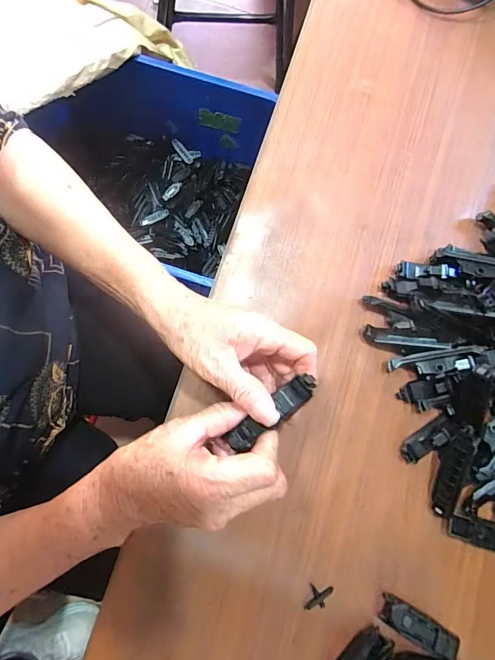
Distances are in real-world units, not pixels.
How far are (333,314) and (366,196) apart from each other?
12.5 cm

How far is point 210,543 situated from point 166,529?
0.040 m

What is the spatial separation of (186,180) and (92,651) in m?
0.877

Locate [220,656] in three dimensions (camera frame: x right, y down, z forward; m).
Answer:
(-0.026, 0.264, 0.317)

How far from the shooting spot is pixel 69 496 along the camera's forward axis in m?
0.249

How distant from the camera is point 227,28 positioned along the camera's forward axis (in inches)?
39.09

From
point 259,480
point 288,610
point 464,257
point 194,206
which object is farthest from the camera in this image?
point 194,206

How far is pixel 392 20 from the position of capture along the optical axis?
1.308ft

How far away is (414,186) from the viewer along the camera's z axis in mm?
387

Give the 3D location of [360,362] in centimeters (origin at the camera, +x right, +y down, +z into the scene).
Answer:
(10.5, 2.8, 36.3)

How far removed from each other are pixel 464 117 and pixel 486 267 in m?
0.175

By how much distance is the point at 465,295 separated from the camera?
0.336m

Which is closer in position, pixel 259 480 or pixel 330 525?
pixel 259 480

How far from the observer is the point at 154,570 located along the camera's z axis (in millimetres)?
316

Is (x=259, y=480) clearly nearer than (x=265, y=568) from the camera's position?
Yes

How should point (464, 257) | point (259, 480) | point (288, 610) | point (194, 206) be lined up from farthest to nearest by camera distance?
point (194, 206), point (464, 257), point (288, 610), point (259, 480)

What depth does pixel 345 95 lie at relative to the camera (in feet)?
1.257

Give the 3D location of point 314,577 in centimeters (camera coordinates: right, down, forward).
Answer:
(5.3, 20.7, 33.2)

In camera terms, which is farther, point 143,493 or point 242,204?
point 242,204

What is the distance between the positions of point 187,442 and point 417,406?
0.219m

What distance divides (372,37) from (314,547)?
1.712 ft

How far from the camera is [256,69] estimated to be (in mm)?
1060

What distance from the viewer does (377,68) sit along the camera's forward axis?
38.9 centimetres
